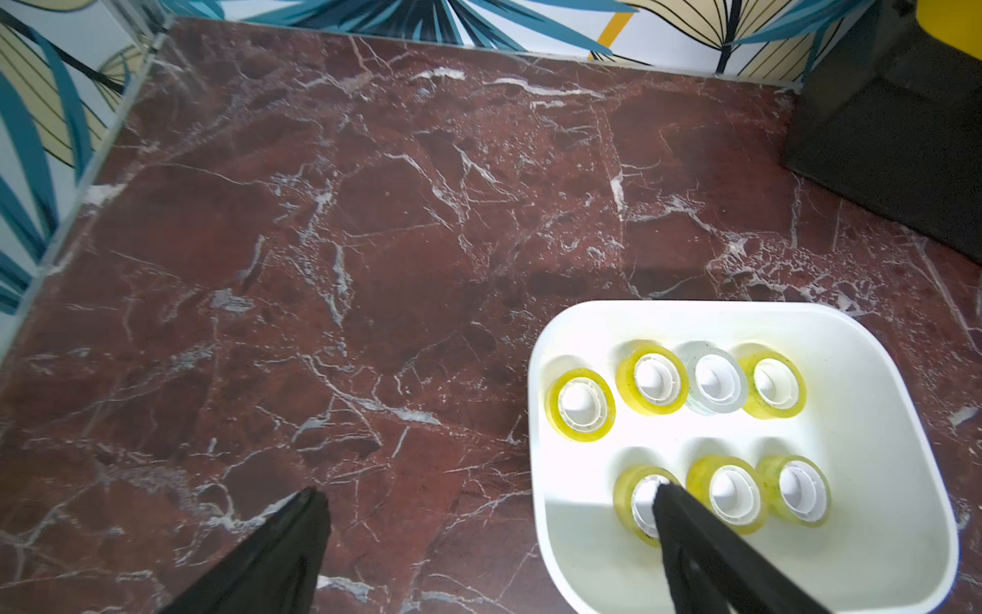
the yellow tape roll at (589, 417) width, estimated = 50 mm
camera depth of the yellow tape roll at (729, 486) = 249 mm
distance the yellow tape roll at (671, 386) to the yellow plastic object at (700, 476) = 59 mm
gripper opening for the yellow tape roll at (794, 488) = 47 mm
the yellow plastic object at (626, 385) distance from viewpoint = 255 mm
